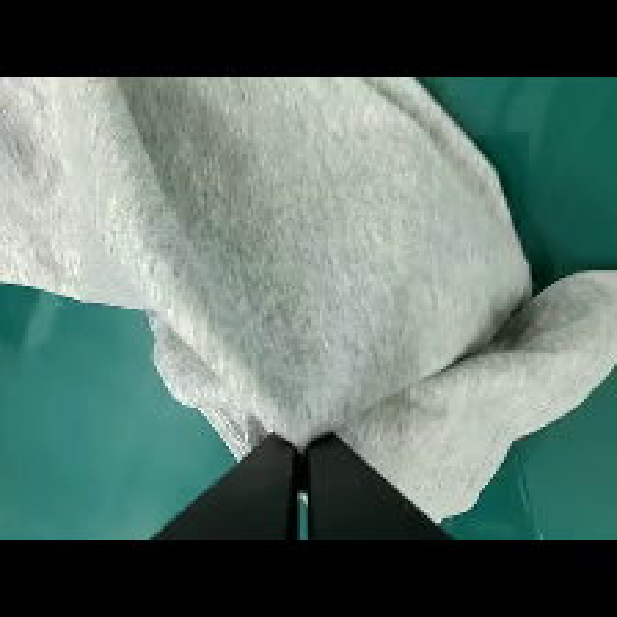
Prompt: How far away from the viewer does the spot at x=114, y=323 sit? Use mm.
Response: 333 mm

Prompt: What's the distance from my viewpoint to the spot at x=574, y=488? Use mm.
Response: 289 mm

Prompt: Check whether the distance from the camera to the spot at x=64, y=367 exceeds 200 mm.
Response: yes

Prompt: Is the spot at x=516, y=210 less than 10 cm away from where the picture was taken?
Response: no

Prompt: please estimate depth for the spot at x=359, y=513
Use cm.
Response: 11.1 cm

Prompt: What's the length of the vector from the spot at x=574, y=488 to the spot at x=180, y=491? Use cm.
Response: 19.9 cm

